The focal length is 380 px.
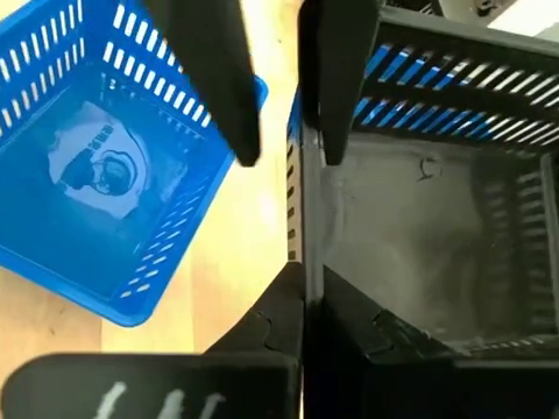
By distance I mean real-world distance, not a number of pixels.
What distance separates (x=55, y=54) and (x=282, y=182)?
0.157m

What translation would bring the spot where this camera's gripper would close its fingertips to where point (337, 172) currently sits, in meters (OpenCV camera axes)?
(0.016, -0.034, 0.046)

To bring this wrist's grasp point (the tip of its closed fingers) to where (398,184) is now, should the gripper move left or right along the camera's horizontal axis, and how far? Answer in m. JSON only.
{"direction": "right", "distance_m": 0.045}

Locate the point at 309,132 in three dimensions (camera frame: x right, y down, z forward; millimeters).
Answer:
(7, -19, 93)

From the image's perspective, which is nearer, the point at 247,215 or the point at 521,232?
the point at 521,232

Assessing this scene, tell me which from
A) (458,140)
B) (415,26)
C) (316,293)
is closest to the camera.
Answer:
(316,293)

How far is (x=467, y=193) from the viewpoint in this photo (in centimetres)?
18.0

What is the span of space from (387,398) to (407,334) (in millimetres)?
15

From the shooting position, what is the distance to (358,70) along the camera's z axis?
0.273ft

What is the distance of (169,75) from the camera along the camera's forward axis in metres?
0.224

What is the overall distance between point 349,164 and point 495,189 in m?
0.081

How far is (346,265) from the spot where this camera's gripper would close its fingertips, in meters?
0.045

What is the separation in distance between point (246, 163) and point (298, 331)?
51mm

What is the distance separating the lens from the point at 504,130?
0.577 ft

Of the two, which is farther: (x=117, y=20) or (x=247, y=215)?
(x=247, y=215)

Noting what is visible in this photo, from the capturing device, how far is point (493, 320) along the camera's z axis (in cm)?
17.4

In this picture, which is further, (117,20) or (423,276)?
(117,20)

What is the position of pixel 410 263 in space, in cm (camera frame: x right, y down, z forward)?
(5.6, 2.3, 16.3)

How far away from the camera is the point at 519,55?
0.426ft

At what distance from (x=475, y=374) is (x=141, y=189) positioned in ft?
0.681

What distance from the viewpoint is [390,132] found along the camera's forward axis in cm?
16.6

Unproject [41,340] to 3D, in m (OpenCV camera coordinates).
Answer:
(-0.108, 0.059, 0.165)

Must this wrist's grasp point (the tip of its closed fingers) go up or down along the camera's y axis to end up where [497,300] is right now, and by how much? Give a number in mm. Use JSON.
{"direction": "down", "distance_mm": 23}

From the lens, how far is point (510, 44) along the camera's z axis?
0.410ft

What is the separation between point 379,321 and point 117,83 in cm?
22.5

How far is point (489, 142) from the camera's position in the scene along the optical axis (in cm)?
18.3

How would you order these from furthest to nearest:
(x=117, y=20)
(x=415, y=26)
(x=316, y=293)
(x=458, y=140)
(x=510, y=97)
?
1. (x=117, y=20)
2. (x=458, y=140)
3. (x=510, y=97)
4. (x=415, y=26)
5. (x=316, y=293)
